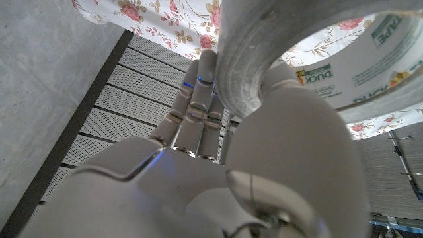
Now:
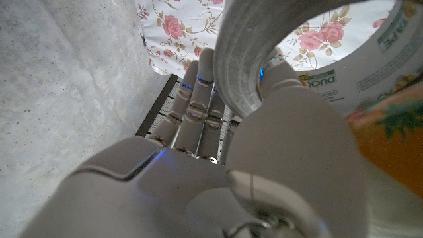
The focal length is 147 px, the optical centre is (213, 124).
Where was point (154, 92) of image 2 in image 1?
[97, 57]
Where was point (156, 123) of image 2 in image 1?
[105, 96]
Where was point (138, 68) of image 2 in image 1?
[63, 16]
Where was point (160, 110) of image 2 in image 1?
[109, 80]
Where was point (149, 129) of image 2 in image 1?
[95, 103]
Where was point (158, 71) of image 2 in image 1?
[89, 17]
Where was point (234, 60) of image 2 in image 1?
moved
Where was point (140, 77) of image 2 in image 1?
[69, 31]
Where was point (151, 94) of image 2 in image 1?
[93, 59]
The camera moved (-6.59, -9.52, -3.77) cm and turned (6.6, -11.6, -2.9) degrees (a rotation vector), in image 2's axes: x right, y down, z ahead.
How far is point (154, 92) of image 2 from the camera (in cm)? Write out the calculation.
Same point in image 1: (97, 57)
Lens distortion: small, but non-square pixels can throw off triangulation
Estimated depth: about 130.9 cm
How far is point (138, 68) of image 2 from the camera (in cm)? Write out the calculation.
Same point in image 1: (63, 16)
Lens distortion: small, but non-square pixels can throw off triangulation
Estimated depth: about 93.8 cm
